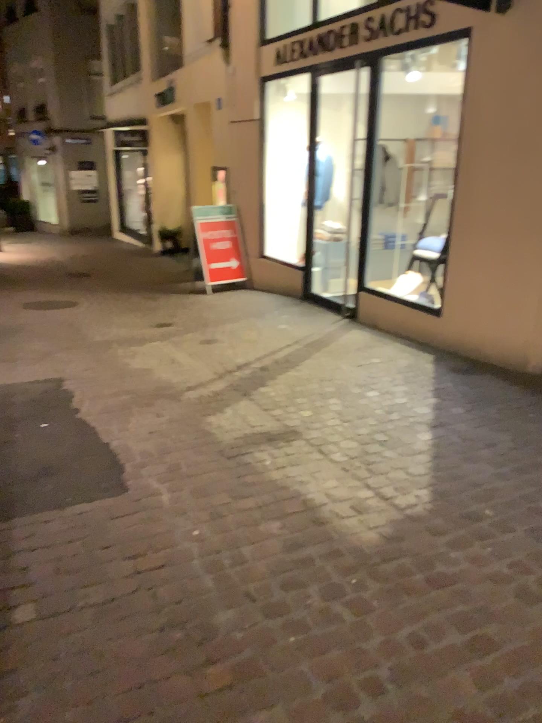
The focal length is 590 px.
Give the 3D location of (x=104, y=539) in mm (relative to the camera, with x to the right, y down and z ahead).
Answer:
(-665, 747, 2385)

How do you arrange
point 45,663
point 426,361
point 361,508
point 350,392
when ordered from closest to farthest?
point 45,663 < point 361,508 < point 350,392 < point 426,361

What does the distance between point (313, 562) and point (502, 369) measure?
2789 mm

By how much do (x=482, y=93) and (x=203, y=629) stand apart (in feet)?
13.2

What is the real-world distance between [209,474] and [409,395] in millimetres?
1651

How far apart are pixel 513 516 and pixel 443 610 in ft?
2.40

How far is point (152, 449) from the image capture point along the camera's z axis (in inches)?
127

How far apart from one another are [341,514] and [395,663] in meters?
0.86

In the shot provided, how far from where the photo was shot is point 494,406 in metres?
3.73

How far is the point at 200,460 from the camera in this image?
10.1 feet

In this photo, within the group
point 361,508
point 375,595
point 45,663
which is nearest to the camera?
point 45,663

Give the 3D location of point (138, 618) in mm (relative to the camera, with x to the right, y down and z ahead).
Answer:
(-429, 864, 1935)

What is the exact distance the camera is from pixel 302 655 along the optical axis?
1.78 m

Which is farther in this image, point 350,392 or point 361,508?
point 350,392

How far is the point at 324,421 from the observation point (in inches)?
142

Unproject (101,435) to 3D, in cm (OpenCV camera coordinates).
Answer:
(-97, 47, 343)

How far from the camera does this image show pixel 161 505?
2.65 m

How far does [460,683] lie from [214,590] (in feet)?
2.76

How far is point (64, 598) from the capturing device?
6.64ft

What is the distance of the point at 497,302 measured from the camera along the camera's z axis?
4.46 meters

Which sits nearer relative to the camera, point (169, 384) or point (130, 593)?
point (130, 593)

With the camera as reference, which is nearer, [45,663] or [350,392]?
[45,663]

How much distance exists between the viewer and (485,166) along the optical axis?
4367 mm
